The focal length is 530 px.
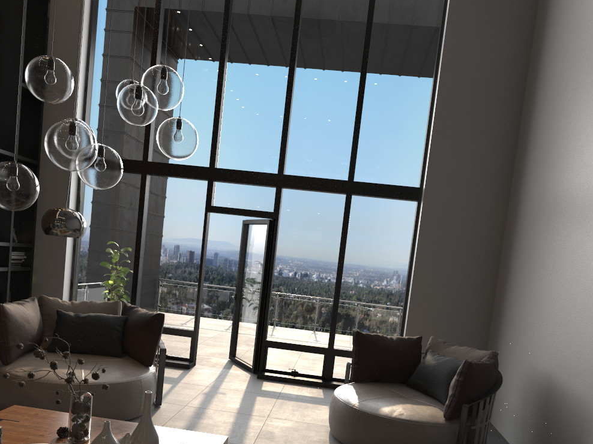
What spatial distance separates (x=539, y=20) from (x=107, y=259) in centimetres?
575

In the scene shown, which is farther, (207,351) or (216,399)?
(207,351)

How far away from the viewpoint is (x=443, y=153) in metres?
6.23

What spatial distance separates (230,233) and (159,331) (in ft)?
65.1

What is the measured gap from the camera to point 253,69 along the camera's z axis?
22.3 ft

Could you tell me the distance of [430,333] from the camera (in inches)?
239

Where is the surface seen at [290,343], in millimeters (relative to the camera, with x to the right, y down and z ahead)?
(-71, 1504, 6387)

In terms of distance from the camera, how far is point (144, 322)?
477 cm

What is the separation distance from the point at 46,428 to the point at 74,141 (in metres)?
1.71

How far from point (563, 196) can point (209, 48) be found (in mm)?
4479

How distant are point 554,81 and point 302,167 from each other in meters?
2.82

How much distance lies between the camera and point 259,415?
4.77 m

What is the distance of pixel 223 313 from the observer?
36.9 ft

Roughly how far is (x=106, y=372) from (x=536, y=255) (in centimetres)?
399

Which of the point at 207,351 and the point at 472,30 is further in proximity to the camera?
the point at 207,351

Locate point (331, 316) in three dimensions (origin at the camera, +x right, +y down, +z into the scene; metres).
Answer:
(0.43, 1.15, 6.37)

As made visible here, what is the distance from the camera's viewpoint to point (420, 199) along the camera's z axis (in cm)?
637

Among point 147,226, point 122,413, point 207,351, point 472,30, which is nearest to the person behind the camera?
point 122,413

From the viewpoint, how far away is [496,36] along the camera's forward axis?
6276mm

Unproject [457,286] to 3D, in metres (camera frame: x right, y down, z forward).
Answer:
(1.88, 0.74, 6.09)

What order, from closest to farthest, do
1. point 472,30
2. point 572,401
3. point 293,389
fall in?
point 572,401 < point 293,389 < point 472,30

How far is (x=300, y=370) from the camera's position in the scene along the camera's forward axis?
6430mm

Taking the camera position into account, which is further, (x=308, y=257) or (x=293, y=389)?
(x=308, y=257)
